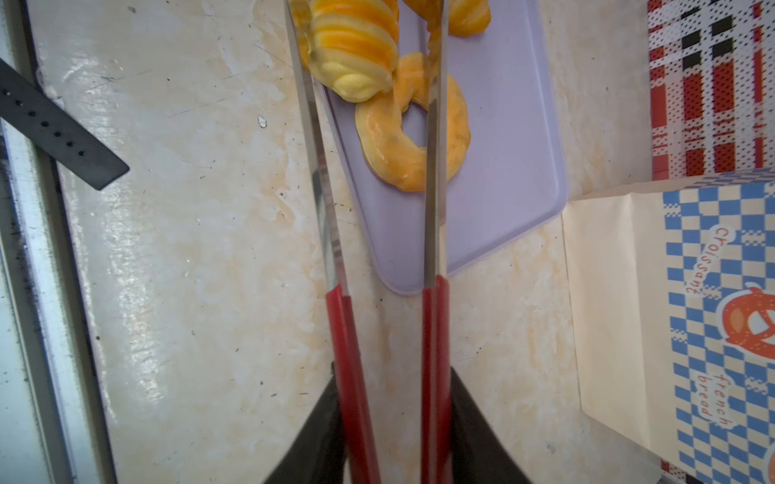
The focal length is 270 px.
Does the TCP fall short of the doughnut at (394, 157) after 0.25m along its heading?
No
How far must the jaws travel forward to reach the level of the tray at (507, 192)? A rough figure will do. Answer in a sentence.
The approach depth from the fingertips to the tray is about 0.22m.
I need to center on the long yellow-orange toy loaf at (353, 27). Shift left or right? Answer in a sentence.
The long yellow-orange toy loaf at (353, 27) lies to the gripper's left.
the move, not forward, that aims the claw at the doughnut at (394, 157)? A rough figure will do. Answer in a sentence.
Before approaching the doughnut at (394, 157), the arm must first move 0.00m to the right and 0.05m up.
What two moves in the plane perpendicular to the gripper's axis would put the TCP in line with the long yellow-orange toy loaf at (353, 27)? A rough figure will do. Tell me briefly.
Shift 0.02m to the left and 0.12m up.
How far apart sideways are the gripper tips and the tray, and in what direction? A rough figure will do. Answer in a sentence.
The arm's lateral step to align the jaws with the tray is 0.13m to the right.
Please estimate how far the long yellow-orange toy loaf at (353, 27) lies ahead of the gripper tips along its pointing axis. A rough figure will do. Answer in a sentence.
The forward offset of the long yellow-orange toy loaf at (353, 27) from the gripper's fingertips along the tool axis is 0.13m.
